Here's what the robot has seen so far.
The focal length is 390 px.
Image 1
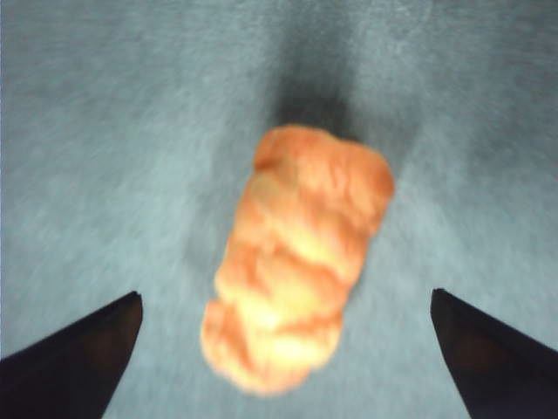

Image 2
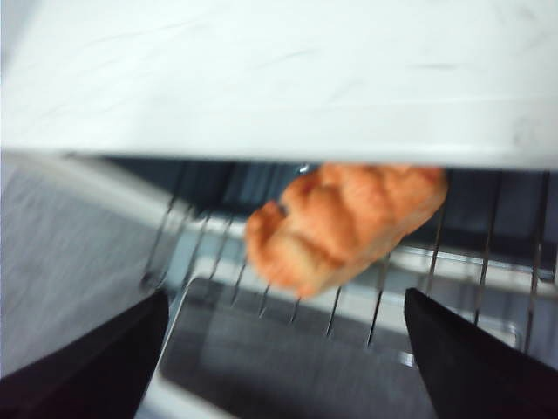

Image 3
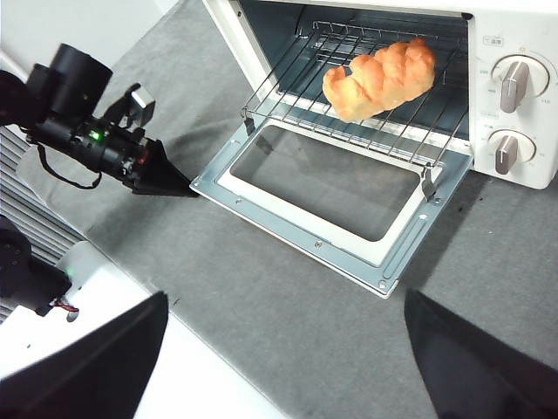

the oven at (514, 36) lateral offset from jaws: right: 6in
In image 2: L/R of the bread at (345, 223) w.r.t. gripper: right
